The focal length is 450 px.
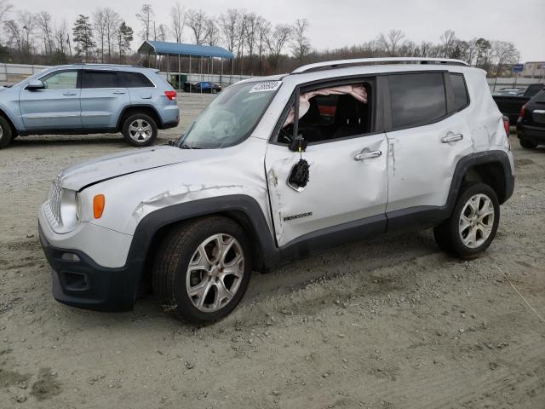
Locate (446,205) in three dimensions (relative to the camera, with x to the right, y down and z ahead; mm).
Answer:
(1549, 11, 3984)

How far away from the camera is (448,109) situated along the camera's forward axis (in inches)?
159

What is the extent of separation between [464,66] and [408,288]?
2233mm

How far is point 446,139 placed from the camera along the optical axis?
154 inches

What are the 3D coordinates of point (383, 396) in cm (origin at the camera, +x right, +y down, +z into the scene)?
(62, 107, 249)

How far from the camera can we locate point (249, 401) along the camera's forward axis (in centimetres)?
245

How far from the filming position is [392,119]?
374cm

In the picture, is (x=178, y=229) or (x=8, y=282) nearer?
(x=178, y=229)

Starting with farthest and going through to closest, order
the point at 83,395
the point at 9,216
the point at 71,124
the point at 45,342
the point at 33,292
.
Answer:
the point at 71,124 → the point at 9,216 → the point at 33,292 → the point at 45,342 → the point at 83,395

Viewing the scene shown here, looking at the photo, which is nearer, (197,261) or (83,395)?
(83,395)

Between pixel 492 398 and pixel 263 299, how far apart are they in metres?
1.70

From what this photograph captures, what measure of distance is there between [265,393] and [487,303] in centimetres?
202

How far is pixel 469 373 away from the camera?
2674 mm

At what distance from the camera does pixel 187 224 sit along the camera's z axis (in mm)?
2918

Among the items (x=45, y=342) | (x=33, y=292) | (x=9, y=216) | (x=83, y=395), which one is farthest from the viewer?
(x=9, y=216)

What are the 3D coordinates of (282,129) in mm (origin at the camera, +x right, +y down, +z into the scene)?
(72, -550, 3307)

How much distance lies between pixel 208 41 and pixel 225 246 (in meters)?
82.8

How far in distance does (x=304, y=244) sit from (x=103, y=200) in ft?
4.73

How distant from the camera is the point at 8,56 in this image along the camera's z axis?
58.7 m

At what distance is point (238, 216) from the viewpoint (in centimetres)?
307

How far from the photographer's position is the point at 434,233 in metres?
4.36

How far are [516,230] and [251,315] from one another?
3575 millimetres

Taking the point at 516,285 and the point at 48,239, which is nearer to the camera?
the point at 48,239
